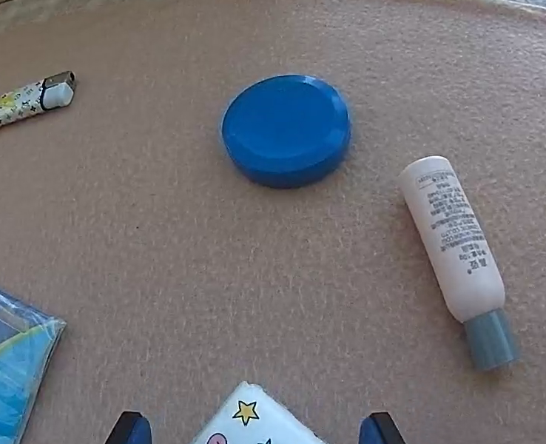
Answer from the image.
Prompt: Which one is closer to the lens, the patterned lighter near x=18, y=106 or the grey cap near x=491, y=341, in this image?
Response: The grey cap.

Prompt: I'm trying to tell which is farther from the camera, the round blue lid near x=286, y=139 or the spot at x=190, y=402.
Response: The round blue lid near x=286, y=139.

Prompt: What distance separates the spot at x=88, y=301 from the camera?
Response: 17.0 centimeters.

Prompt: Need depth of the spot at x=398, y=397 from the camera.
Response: 13.4 centimeters.

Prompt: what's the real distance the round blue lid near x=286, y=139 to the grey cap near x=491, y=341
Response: 10.1 centimeters.

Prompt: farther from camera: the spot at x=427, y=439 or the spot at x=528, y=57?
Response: The spot at x=528, y=57.

